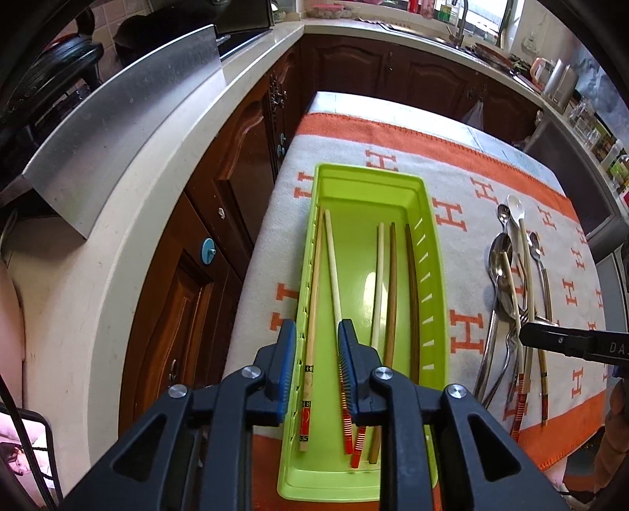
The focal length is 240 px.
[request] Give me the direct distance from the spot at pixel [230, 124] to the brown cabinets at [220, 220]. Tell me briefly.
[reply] Approximately 15.1 centimetres.
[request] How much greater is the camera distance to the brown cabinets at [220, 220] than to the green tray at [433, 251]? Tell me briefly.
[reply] Around 14.9 centimetres, I think.
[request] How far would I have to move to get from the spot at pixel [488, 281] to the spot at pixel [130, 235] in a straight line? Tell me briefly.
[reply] About 35.6 centimetres apart.
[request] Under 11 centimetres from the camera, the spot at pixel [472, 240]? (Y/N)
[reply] N
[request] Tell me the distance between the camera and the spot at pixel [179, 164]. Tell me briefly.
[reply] About 18.5 centimetres.
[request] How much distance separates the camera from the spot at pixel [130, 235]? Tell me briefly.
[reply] 14.0 centimetres, roughly.
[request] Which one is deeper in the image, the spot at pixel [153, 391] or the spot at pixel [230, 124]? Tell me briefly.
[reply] The spot at pixel [230, 124], by depth.
